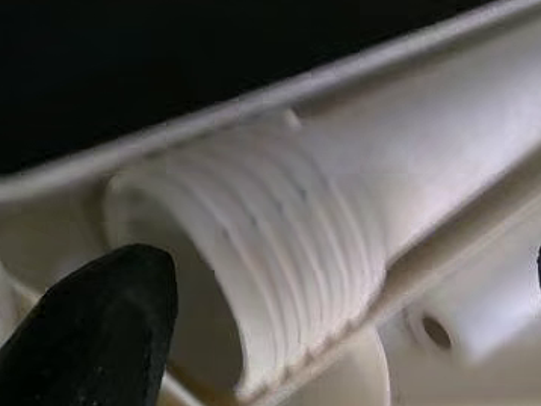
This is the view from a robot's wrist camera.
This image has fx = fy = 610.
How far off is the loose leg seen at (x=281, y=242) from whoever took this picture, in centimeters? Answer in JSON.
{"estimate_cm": 10.3}
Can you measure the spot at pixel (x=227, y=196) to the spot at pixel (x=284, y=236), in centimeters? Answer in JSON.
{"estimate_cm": 1.2}
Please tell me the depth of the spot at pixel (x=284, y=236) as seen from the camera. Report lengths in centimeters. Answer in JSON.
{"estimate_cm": 10.3}
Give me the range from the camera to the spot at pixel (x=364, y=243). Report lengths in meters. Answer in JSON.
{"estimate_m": 0.110}
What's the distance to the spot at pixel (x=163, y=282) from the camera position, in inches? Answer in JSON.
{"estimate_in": 3.6}
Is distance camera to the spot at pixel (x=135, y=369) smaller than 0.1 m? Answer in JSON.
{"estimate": true}
